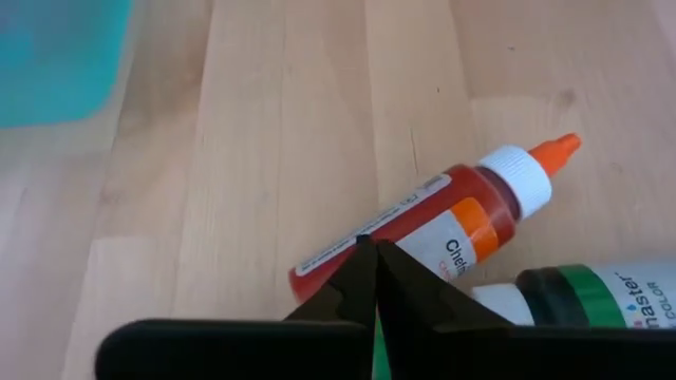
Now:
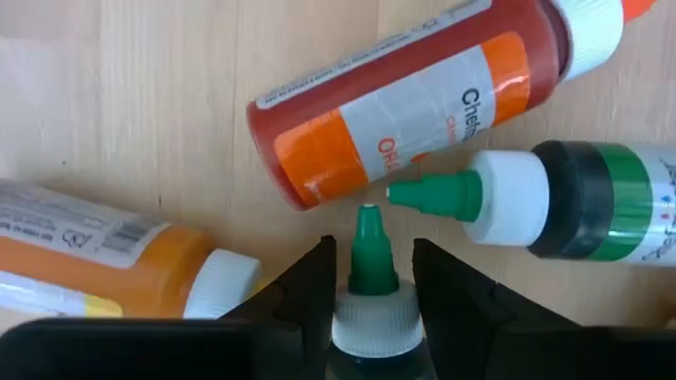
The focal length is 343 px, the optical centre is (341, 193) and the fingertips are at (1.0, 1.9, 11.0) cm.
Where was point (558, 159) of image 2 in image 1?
[535, 286]
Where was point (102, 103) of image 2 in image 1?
[178, 275]
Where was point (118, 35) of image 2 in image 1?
[195, 226]
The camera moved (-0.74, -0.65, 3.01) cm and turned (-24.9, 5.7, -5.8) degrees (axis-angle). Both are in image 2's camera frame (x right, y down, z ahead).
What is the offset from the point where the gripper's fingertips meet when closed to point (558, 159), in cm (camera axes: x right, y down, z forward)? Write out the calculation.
Same point in image 1: (535, 286)
Lens distortion: small
Corrected for the turn = (535, 286) rotated by (24.9, -5.7, 5.8) degrees = (485, 150)
Parallax in x = 485 - 558 = -73 px
Pixels from centre = 485 - 341 = 144 px
Depth = (focal length × move right - pixels from centre × move ahead) / parallax = (343 × (-0.74) - 144 × 3.01) / (-73) = (-253.82 - 433.44) / (-73) = -687.26 / (-73) = 9.4 cm
Right of the camera = (x - centre x) × depth / focal length = (558 - 341) × 9.4 / 343 = 5.9 cm
Down from the camera = (y - centre y) × depth / focal length = (159 - 193) × 9.4 / 343 = -0.9 cm
Offset = (right, down, depth) - fingertips = (5.9, -0.9, 9.4) - (1.0, 1.9, 11.0) = (4.9, -2.8, -1.6) cm
Between the fingers? no
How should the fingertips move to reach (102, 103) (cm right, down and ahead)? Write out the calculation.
Same point in image 1: (178, 275)
Lens distortion: small
Corrected for the turn = (178, 275) rotated by (24.9, -5.7, 5.8) degrees = (133, 104)
Parallax in x = 133 - 102 = 31 px
Pixels from centre = 133 - 341 = -208 px
Depth = (focal length × move right - pixels from centre × move ahead) / parallax = (343 × (-0.74) - (-208) × 3.01) / 31 = (-253.82 - (-626.08)) / 31 = 372.26 / 31 = 12.0 cm
Right of the camera = (x - centre x) × depth / focal length = (102 - 341) × 12.0 / 343 = -8.4 cm
Down from the camera = (y - centre y) × depth / focal length = (103 - 193) × 12.0 / 343 = -3.1 cm
Offset = (right, down, depth) - fingertips = (-8.4, -3.1, 12.0) - (1.0, 1.9, 11.0) = (-9.4, -5.0, 1.0) cm
Between the fingers? no
